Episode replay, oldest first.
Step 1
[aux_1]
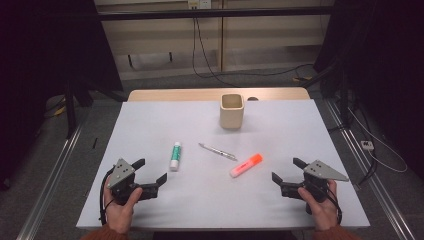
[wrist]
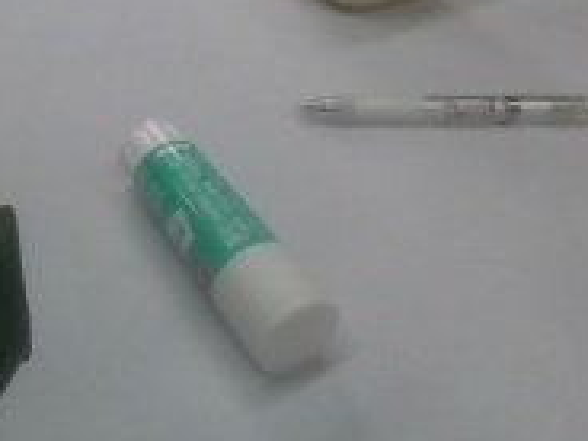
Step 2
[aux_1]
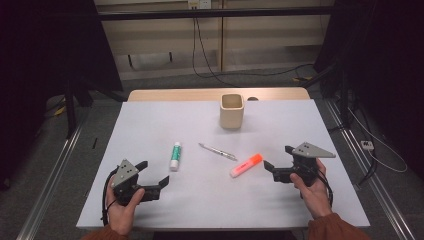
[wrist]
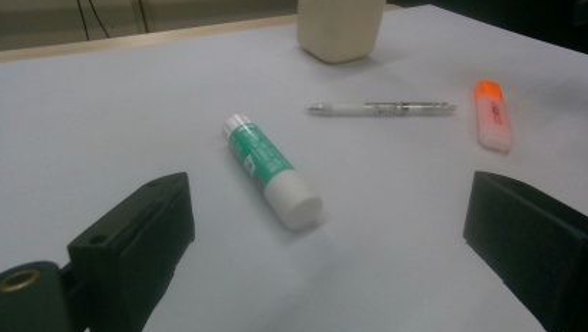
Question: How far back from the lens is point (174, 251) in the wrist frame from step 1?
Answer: That's 8.8 in.

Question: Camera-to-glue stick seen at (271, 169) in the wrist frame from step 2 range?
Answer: Depth: 7.5 in.

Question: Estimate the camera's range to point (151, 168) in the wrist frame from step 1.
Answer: 8.7 in, roughly.

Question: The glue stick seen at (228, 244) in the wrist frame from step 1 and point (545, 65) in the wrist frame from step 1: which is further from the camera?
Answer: Probably point (545, 65) in the wrist frame from step 1.

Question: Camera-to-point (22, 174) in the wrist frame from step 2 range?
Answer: Approximately 8.1 in.

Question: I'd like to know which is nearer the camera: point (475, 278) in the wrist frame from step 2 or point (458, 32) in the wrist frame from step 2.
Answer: That's point (475, 278) in the wrist frame from step 2.

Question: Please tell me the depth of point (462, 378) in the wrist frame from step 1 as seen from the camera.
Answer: Point (462, 378) in the wrist frame from step 1 sits about 7.8 in away.

